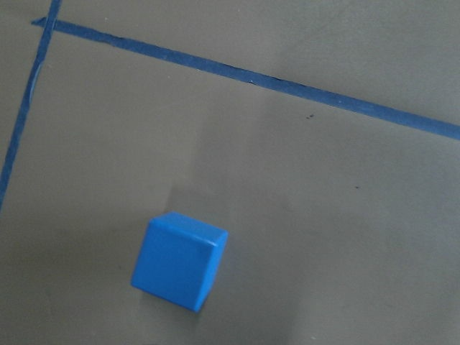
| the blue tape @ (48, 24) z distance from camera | 30 centimeters. |
